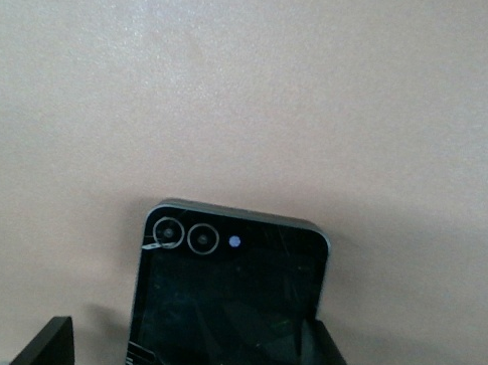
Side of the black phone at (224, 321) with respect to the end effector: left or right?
Right
